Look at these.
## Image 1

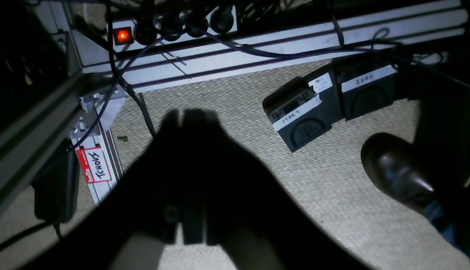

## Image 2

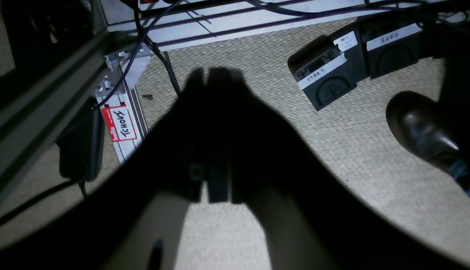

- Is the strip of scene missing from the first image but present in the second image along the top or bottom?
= bottom
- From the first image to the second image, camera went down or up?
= down
